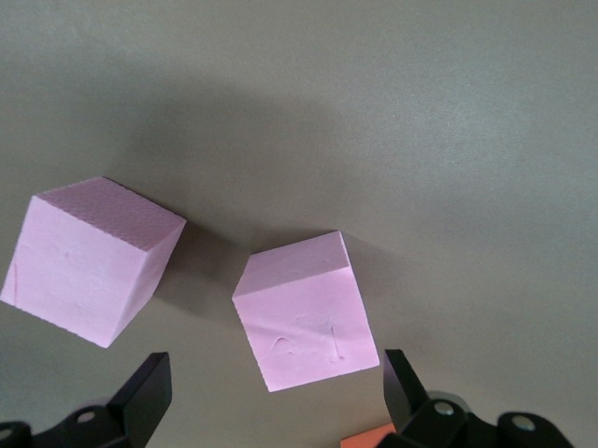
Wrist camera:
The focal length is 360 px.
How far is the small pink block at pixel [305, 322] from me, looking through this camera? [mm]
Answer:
That's 184 millimeters.
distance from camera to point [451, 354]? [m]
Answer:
It's 0.254 meters away.
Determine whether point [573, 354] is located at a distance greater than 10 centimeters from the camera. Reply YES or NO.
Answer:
YES
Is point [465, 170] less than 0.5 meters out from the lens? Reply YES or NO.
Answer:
YES
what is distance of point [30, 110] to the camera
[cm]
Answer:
21.5 centimeters from the camera.
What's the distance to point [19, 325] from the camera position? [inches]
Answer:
Roughly 10.2 inches.
